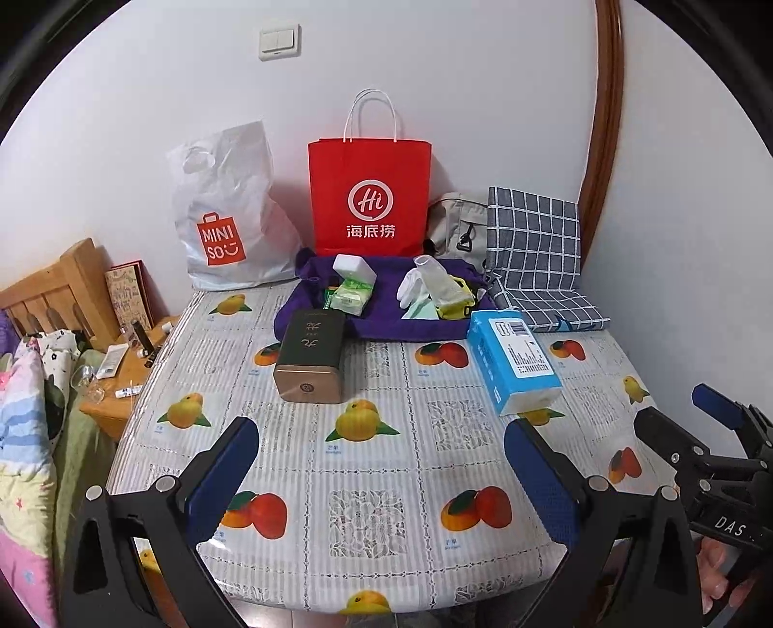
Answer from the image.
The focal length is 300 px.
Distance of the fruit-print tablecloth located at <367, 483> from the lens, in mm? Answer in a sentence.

In camera coordinates, the fruit-print tablecloth located at <367, 483> has a depth of 299mm.

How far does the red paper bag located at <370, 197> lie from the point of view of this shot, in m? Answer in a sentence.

The distance between the lens and the red paper bag located at <370, 197> is 0.521m.

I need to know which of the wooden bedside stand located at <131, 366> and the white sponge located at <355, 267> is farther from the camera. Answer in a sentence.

Depth comparison of the wooden bedside stand located at <131, 366> and the white sponge located at <355, 267>: the farther is the wooden bedside stand.

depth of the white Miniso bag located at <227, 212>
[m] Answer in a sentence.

The white Miniso bag located at <227, 212> lies at roughly 0.421m from the camera.

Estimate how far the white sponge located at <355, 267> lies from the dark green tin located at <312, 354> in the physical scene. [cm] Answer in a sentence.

Going straight from the dark green tin located at <312, 354> to the white sponge located at <355, 267> covers 20.0cm.

